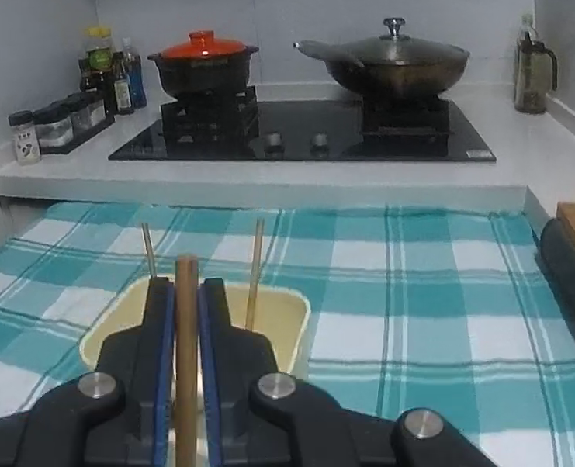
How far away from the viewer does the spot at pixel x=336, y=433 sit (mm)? Maybe 77 mm.
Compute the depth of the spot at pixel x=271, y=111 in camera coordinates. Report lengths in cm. The spot at pixel x=271, y=111 sits about 113.4 cm away.
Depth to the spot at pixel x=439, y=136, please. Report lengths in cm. Approximately 91.3 cm.
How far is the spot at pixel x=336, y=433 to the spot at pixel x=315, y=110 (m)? Around 1.103 m, point to point.
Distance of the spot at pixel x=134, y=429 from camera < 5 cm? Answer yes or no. No.
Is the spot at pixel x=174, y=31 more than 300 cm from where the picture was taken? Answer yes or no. No.
